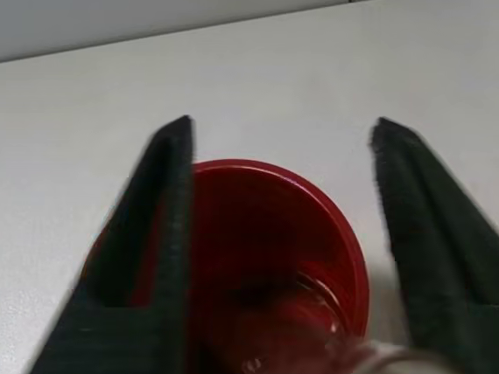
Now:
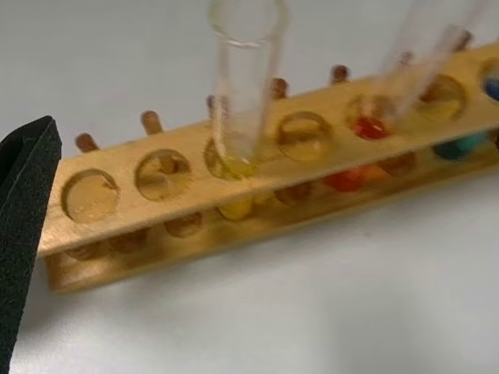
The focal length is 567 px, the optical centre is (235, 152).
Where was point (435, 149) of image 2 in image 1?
out of view
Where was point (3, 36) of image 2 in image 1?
[343, 67]
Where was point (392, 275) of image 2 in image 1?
out of view
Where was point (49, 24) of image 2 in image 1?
[403, 58]
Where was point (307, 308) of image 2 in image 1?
out of view
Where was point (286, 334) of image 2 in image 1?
out of view
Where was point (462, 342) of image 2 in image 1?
out of view
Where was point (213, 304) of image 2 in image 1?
out of view
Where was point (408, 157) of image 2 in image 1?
out of view
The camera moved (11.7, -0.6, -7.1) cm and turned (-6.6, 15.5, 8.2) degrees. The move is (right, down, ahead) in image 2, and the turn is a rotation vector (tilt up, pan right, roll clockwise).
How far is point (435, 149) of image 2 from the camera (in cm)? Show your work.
Match in image 1: out of view, so can't triangulate
Depth ≈ 29.5 cm
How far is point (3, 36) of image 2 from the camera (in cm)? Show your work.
Match in image 1: (343, 67)
Lens distortion: small
Corrected for the turn = (343, 67) rotated by (6.6, -15.5, -8.2) degrees = (171, -4)
Disparity in x = 171 - 3 = 168 px
Pixels from centre = 171 - 235 = -64 px
Depth = (focal length * move right - pixels from centre * move ahead) / disparity = (567 * 11.7 - (-64) * (-7.1)) / 168 = (6633.9 - 454.4) / 168 = 6179.5 / 168 = 36.8 cm
